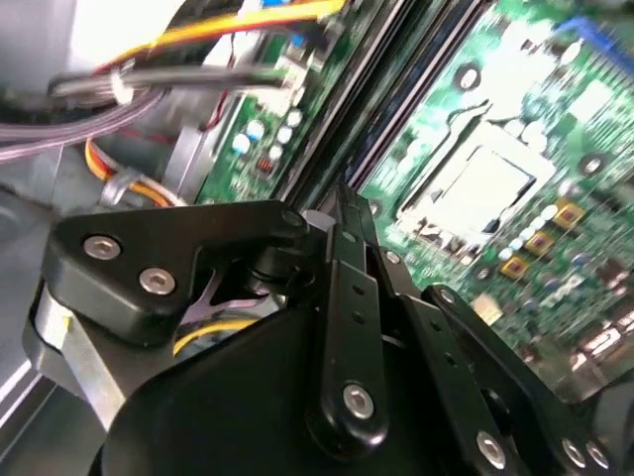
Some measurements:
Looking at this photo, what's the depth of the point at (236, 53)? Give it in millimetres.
169 millimetres

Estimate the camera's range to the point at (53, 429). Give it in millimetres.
193 millimetres

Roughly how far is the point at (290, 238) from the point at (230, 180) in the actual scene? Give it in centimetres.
9.5 centimetres

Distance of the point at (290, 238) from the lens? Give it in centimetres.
11.7 centimetres

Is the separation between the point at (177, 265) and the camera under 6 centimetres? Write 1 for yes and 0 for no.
0

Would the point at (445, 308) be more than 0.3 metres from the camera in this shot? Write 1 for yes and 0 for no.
0

